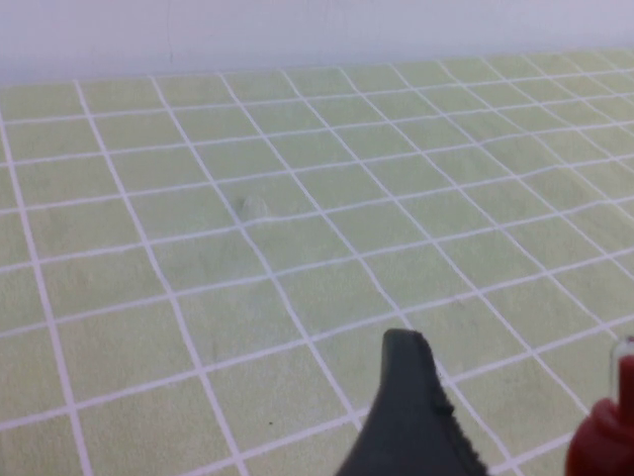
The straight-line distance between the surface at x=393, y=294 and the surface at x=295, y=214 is 3 inches.
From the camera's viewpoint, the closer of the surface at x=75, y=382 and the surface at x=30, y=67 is the surface at x=75, y=382.
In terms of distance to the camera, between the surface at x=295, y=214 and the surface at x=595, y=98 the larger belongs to the surface at x=595, y=98.
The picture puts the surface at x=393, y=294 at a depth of 12 inches.
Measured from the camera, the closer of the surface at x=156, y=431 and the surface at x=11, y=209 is the surface at x=156, y=431.
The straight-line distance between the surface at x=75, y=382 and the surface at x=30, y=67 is 10 inches.
